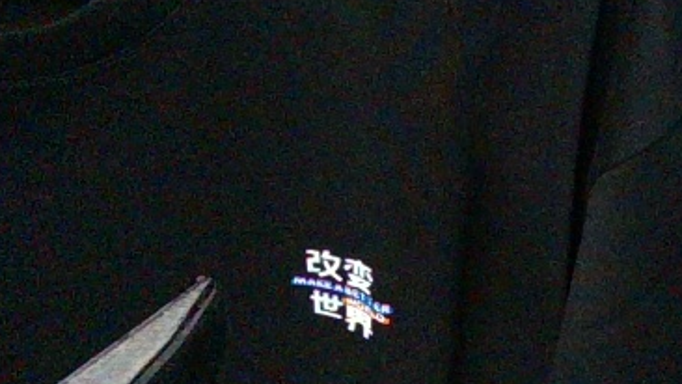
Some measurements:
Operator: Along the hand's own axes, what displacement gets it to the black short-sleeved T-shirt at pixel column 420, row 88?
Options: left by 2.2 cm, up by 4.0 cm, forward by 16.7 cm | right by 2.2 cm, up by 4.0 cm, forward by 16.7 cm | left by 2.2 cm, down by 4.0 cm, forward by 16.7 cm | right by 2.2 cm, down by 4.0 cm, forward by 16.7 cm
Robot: left by 2.2 cm, down by 4.0 cm, forward by 16.7 cm
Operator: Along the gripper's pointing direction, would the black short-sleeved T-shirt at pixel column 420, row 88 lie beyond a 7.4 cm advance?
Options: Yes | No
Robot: Yes
